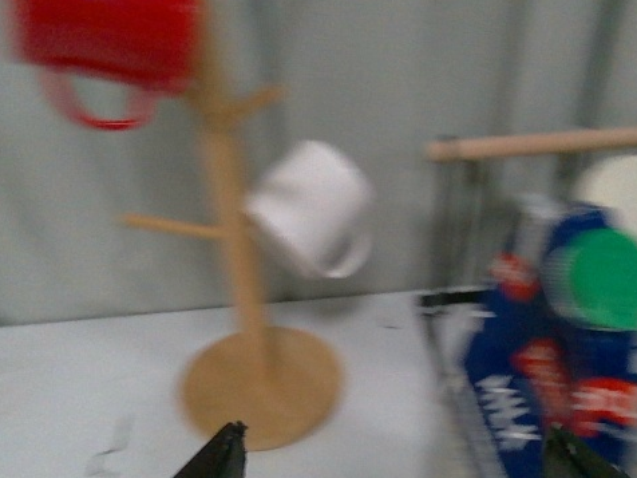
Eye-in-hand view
Input: Moving the cup toward the green cap seen at (616, 280): is that a move to the left or to the right in this view?
Output: Right.
Input: Which vertical direction in image space decreases the gripper's distance from the cup?
Output: Up.
Input: Tell me if the green cap seen at (616, 280) is up or down from the cup in this photo.
Output: Down.
Input: Does the gripper undershoot the green cap seen at (616, 280) with its fingertips when it advances 1 inch in its pointing direction? (yes/no)
Output: Yes.
